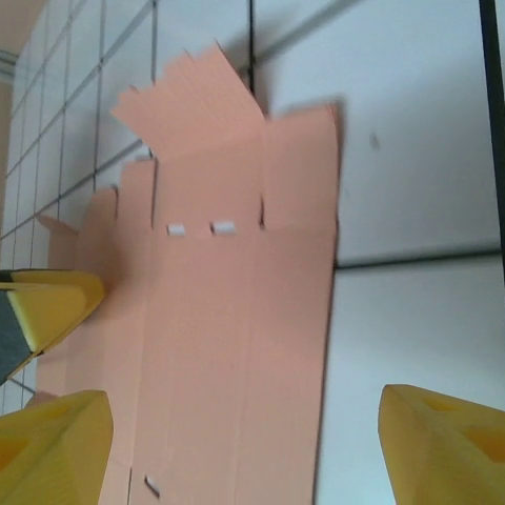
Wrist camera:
Input: Compute the distance along the gripper's forward axis from the finger tips to the paper box at pixel (235, 317). In mm, please. Reply in plain English.
Output: The approach-axis offset between the TCP and the paper box at pixel (235, 317) is 90 millimeters.
Input: Measure the sideways offset of the paper box at pixel (235, 317) from the jaws. In mm, please. Reply in plain English.
Output: Measured sideways from the fingers, the position of the paper box at pixel (235, 317) is 2 millimeters left.
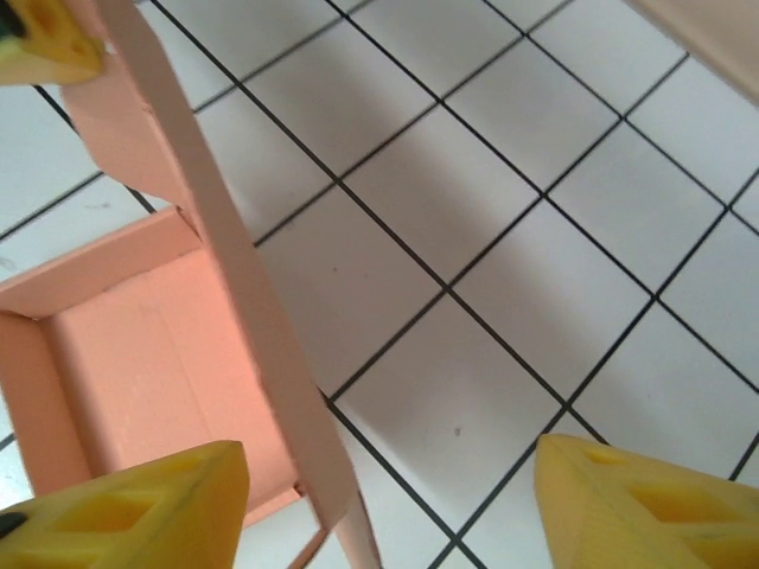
Input: Compute the distance along the gripper's forward axis from the finger tips to the box at pixel (129, 357). In mm, please. Reply in plain English.
Output: The approach-axis offset between the TCP and the box at pixel (129, 357) is 144 millimeters.
Input: Measure the sideways offset of the box at pixel (129, 357) from the jaws. In mm, please. Reply in plain English.
Output: Measured sideways from the fingers, the position of the box at pixel (129, 357) is 140 millimeters left.
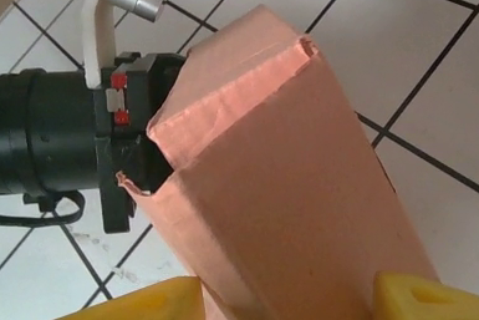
Input: Compute the distance along the gripper's forward axis from the finger tips to the paper box at pixel (276, 176). In mm, please. Reply in plain English.
Output: The approach-axis offset between the TCP and the paper box at pixel (276, 176) is 6 millimeters.
Input: Measure the sideways offset of the paper box at pixel (276, 176) from the jaws. In mm, please. Reply in plain English.
Output: Measured sideways from the fingers, the position of the paper box at pixel (276, 176) is 2 millimeters left.
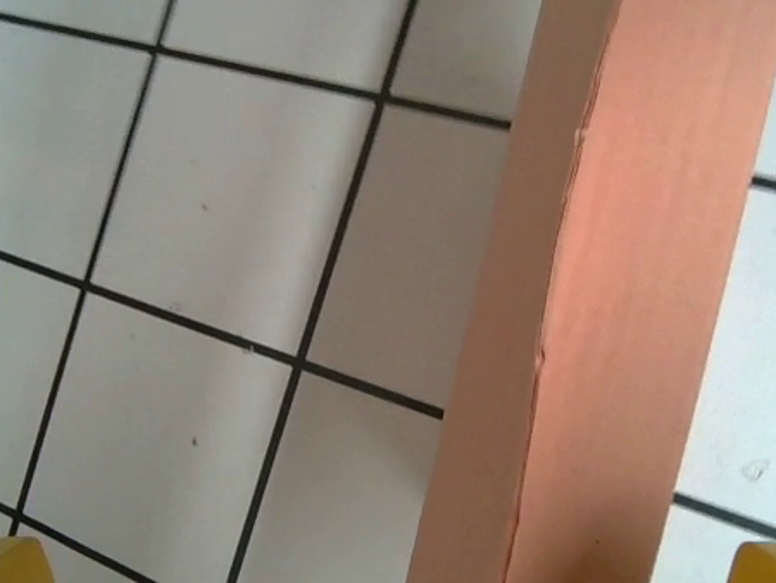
Input: Compute the distance along the gripper's forward axis from the finger tips to the paper box at pixel (606, 306). In mm, please. Reply in plain English.
Output: The approach-axis offset between the TCP and the paper box at pixel (606, 306) is 38 millimeters.
Input: Measure the sideways offset of the paper box at pixel (606, 306) from the jaws. In mm, please. Reply in plain English.
Output: Measured sideways from the fingers, the position of the paper box at pixel (606, 306) is 38 millimeters right.
